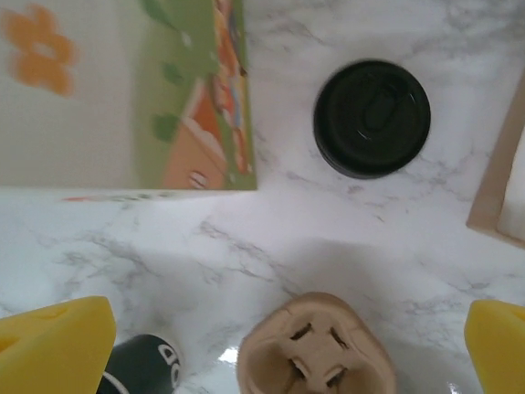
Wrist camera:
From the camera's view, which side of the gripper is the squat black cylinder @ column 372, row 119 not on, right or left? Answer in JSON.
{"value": "left"}
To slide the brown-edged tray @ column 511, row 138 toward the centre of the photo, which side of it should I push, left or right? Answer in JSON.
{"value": "right"}
